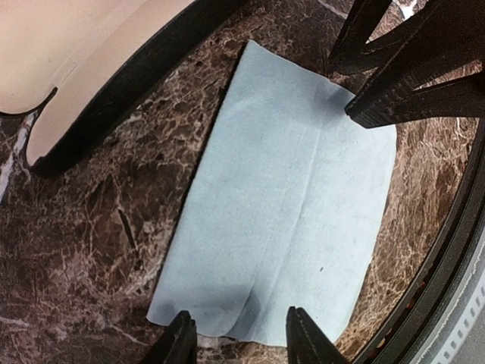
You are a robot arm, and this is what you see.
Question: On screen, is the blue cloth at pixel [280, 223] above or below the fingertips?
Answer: above

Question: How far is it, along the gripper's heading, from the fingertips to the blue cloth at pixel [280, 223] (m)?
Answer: 0.034

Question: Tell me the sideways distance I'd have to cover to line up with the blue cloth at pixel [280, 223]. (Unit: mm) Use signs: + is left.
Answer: -17

